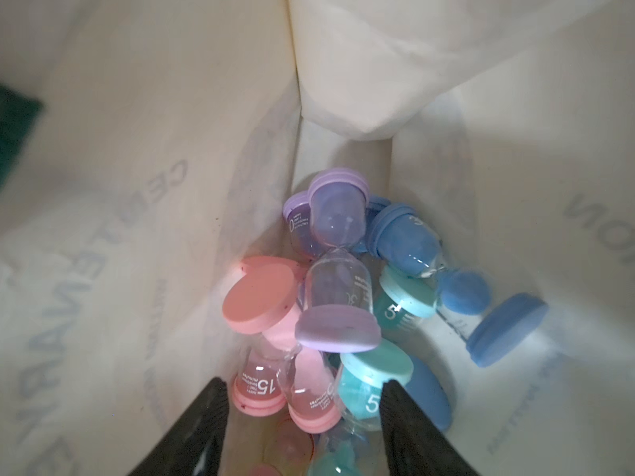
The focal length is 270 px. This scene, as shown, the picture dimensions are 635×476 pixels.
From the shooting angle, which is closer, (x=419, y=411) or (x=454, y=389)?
(x=419, y=411)

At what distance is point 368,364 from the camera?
148 mm

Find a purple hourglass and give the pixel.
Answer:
(335, 268)

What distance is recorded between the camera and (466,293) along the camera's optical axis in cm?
14.9

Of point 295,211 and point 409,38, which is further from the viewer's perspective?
point 295,211

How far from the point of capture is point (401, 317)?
18.1cm

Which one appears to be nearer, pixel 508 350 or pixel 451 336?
pixel 508 350

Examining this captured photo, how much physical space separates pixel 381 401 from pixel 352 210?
0.10m

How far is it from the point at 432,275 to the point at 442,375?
0.06 meters

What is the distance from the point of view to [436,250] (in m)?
0.17

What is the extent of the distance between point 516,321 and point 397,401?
8.4 centimetres

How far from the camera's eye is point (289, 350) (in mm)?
169

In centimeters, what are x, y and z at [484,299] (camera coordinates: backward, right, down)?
(-14.7, 8.9, 3.1)

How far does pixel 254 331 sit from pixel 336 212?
0.262 feet

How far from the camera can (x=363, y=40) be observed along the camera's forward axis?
87 mm

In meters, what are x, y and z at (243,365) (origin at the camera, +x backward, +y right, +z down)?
(-0.187, -0.052, 0.084)

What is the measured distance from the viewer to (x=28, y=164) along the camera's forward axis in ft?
0.15

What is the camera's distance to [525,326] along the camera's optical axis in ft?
0.42
